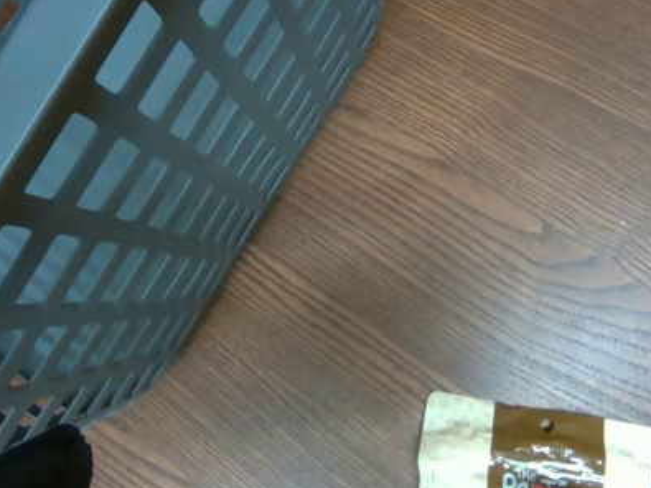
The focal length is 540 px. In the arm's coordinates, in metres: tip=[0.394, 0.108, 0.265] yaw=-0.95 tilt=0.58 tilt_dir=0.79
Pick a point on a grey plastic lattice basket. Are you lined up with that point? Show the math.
Grey plastic lattice basket: pixel (84, 107)
Going straight down, the gripper lands at: (409, 360)
Offset right in the picture ≈ -0.080 m
Offset up in the picture ≈ 0.081 m
Picture right, in the arm's axes = (cos(yaw), sin(yaw)) = (cos(-0.95), sin(-0.95)) = (0.582, -0.813)
Picture up, in the arm's axes = (-sin(yaw), cos(yaw)) = (0.813, 0.582)
Move = offset right × picture right + offset up × picture up = -0.080 × (0.582, -0.813) + 0.081 × (0.813, 0.582) = (0.019, 0.112) m
New position = tip + move = (0.394, 0.108) + (0.019, 0.112) = (0.413, 0.220) m
Distance to move = √(0.019² + 0.112²) = 0.114 m
Lined up (within 0.02 m)? 0.114 ≥ 0.02, so no
